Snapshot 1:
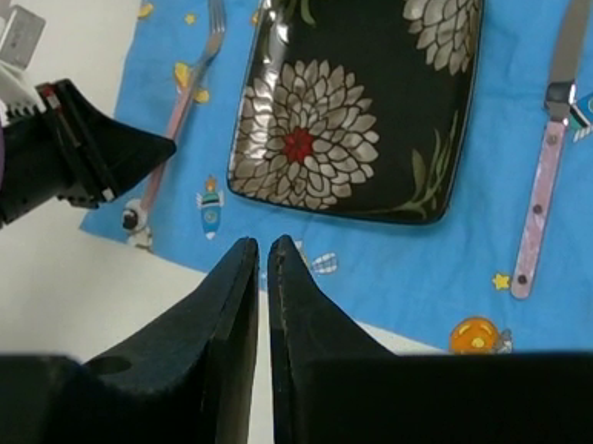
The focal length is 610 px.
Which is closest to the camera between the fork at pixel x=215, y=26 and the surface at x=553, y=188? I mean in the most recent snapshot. the surface at x=553, y=188
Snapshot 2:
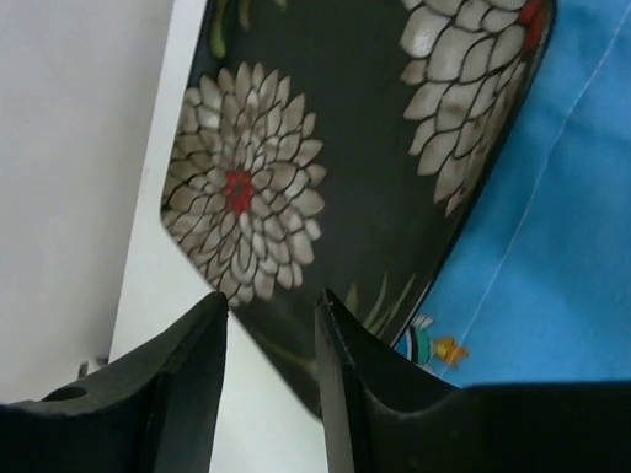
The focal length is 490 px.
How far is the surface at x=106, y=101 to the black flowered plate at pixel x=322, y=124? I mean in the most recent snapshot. 0.223 meters
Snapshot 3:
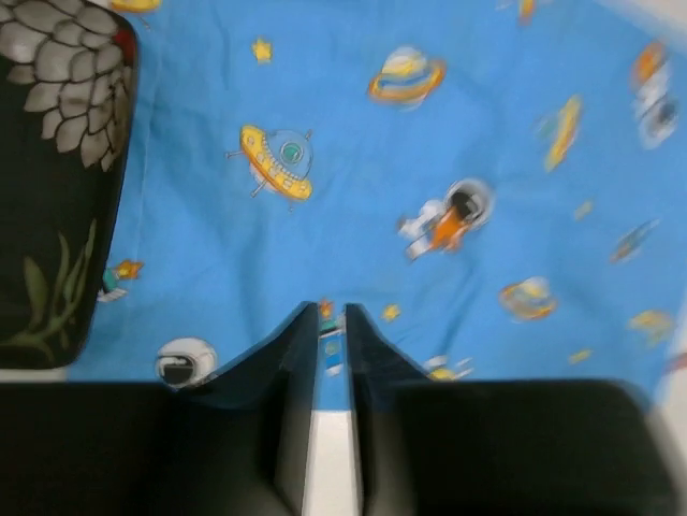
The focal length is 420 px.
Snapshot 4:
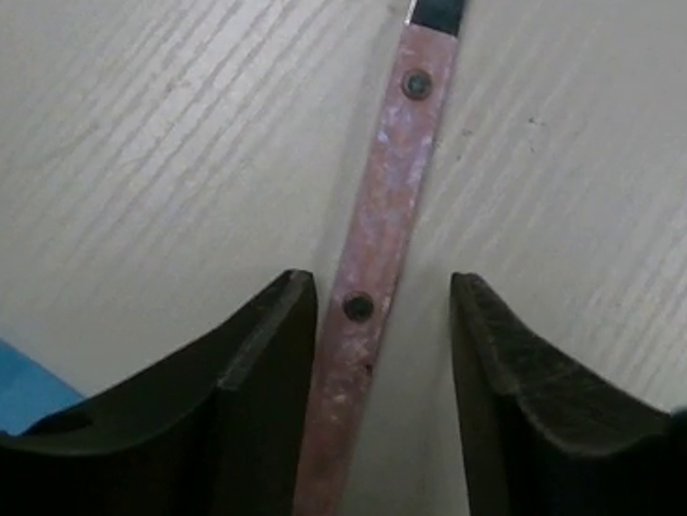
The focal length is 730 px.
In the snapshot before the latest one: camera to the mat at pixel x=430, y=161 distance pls 0.304 meters
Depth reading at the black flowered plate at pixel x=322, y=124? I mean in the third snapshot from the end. 0.231 meters
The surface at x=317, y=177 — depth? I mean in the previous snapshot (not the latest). 0.277 meters
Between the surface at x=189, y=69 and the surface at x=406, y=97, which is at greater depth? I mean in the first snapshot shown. the surface at x=189, y=69
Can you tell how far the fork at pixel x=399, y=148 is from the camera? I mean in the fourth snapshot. 0.147 meters
